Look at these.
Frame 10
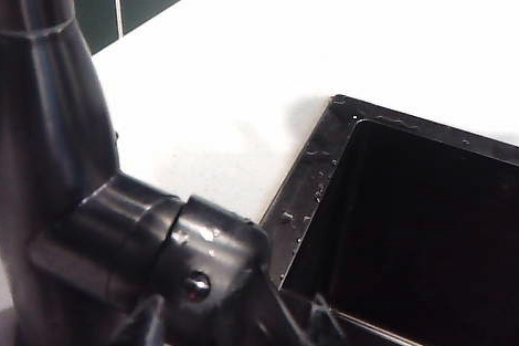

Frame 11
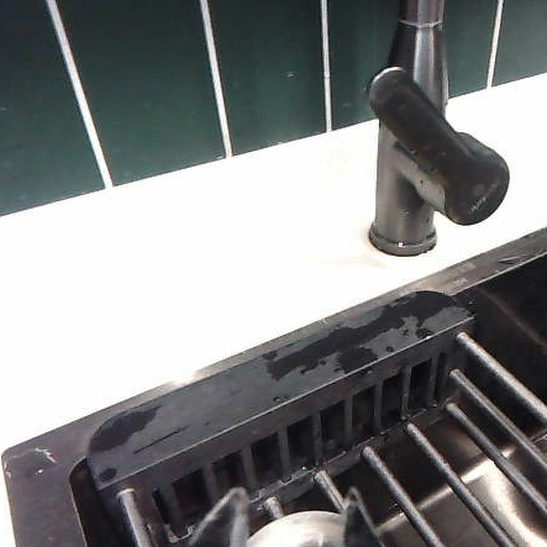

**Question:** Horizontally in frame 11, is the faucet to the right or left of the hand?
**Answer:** right

